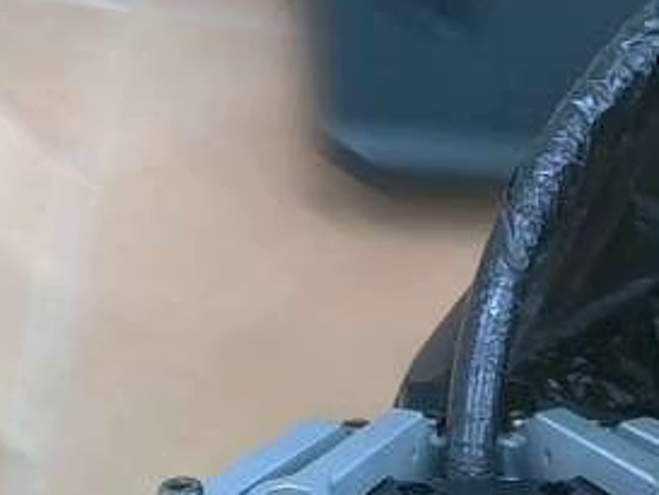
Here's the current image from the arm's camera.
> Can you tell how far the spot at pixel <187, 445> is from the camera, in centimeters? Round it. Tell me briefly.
Relative to the camera, the spot at pixel <187, 445> sits at a depth of 53cm.
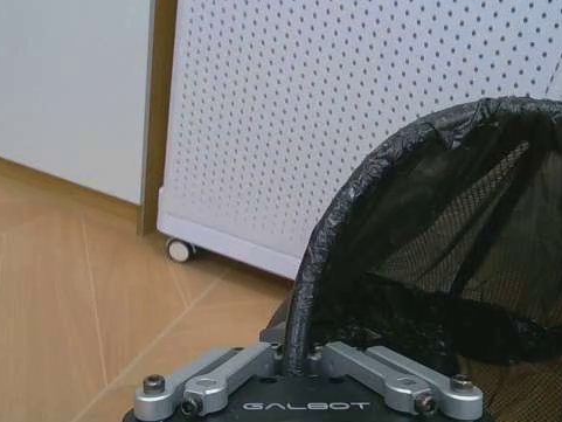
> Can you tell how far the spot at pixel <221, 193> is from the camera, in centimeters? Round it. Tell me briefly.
Relative to the camera, the spot at pixel <221, 193> sits at a depth of 78cm.
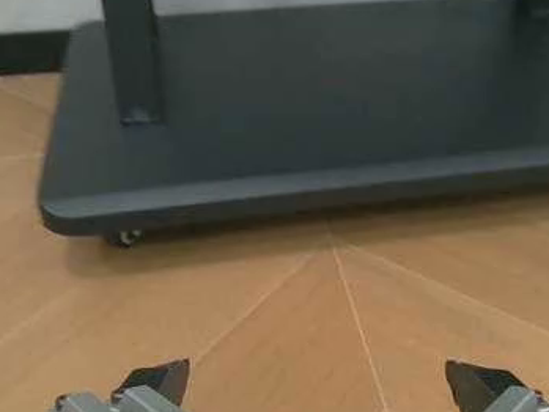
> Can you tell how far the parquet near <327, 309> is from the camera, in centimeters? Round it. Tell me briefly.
Relative to the camera, the parquet near <327, 309> sits at a depth of 46cm.
